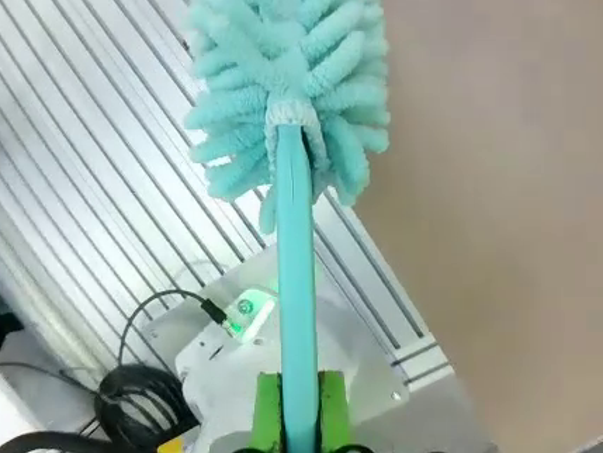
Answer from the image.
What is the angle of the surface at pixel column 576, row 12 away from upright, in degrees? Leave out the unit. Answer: 90
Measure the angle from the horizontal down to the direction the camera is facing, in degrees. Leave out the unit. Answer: 69
